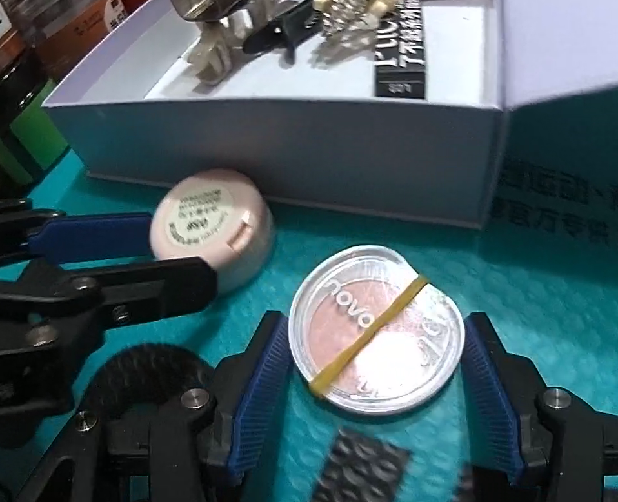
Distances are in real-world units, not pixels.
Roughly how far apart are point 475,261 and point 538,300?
0.090 ft

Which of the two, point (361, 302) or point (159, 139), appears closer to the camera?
point (361, 302)

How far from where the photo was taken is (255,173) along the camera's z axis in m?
0.155

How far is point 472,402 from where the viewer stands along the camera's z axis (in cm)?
10.9

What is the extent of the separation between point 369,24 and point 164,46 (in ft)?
0.478

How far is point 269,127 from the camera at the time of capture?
12.9 centimetres

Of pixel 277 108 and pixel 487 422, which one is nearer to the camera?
pixel 487 422

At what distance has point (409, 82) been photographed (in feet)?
0.558

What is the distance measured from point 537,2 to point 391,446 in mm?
160

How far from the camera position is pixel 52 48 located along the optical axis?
213 millimetres

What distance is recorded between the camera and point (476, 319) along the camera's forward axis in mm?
109

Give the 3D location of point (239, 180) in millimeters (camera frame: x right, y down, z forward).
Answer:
(-28, -27, 151)

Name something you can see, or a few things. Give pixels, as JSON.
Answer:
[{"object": "clear-lidded blush compact", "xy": [375, 328]}]

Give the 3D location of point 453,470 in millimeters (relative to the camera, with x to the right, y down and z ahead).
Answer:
(40, 67, 100)

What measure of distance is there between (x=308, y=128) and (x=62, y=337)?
0.310ft

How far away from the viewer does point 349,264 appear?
13.1 cm

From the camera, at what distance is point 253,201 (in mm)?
145

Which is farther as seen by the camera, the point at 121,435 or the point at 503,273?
the point at 503,273
